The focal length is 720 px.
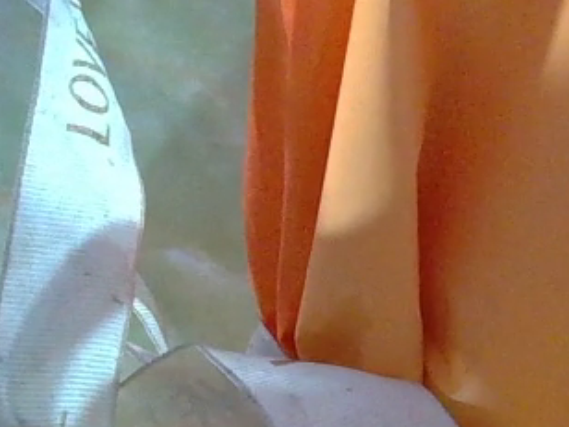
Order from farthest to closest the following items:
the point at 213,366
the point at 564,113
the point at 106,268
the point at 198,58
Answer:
1. the point at 198,58
2. the point at 106,268
3. the point at 213,366
4. the point at 564,113

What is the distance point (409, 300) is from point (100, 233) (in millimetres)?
67

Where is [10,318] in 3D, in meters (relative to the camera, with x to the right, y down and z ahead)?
(-0.048, 0.019, 0.133)

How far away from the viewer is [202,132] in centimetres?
18.2

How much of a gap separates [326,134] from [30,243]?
0.060 m

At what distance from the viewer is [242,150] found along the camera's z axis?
0.586 ft

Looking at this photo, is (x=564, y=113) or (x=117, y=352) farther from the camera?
(x=117, y=352)

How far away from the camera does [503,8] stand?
0.091 m

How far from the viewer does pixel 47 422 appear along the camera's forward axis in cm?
13.1

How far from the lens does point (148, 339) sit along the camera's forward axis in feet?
0.634

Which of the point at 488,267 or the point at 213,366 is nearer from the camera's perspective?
the point at 488,267

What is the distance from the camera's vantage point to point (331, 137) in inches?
4.43

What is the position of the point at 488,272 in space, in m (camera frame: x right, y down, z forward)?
(0.029, 0.008, 0.098)

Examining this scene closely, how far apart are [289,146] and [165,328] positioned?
9.2 centimetres

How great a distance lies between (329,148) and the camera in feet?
0.371

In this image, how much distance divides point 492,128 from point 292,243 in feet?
0.131

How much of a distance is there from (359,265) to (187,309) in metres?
0.092

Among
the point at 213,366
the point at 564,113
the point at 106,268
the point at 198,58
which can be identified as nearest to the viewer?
the point at 564,113

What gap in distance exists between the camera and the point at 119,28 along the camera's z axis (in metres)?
0.187

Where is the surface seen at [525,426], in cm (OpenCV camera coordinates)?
(3.5, 3.1, 9.9)

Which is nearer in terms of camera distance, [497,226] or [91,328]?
[497,226]

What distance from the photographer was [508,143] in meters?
0.093
